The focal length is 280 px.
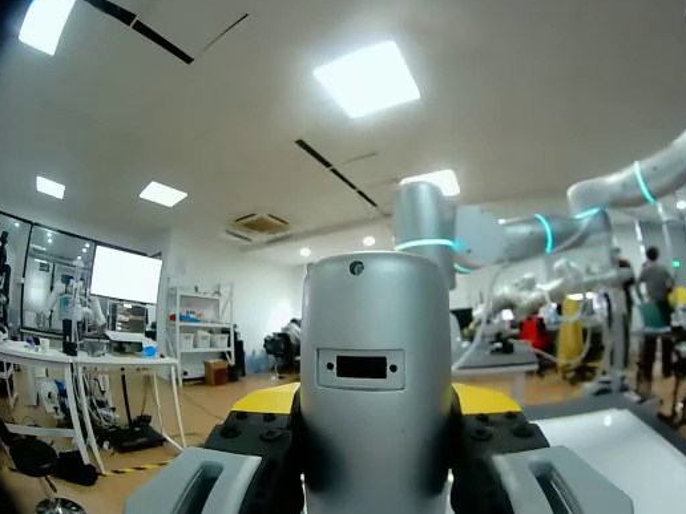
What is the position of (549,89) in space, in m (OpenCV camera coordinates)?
(1.586, -1.391, 1.500)

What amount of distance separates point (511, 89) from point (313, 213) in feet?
10.19

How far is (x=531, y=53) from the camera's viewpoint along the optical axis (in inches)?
48.82

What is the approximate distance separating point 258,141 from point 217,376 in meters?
3.49

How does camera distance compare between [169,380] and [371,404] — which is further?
[169,380]

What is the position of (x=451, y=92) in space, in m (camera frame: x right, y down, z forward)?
(0.797, -1.306, 1.809)

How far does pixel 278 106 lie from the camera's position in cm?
201.4

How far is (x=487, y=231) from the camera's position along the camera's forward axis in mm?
447

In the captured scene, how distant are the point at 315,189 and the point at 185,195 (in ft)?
5.84

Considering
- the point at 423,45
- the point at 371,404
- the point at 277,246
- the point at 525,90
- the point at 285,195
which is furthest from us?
the point at 277,246

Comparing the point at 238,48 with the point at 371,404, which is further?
the point at 238,48

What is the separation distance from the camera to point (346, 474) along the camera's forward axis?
65 millimetres

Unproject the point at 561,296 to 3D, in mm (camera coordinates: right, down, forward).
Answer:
(1134, 205, 1139)

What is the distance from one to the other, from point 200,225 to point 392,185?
3.17 metres

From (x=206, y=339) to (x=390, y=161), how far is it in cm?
388.7

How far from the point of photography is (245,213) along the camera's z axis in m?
3.96

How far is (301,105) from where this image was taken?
2.02m

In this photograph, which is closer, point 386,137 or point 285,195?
point 386,137

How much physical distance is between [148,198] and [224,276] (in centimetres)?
223.4

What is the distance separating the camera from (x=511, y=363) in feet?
4.08

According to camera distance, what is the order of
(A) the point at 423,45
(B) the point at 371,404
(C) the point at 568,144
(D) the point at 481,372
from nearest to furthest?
(B) the point at 371,404 → (D) the point at 481,372 → (A) the point at 423,45 → (C) the point at 568,144

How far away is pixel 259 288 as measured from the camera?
5.54m

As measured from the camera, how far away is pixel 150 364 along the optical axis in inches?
54.67
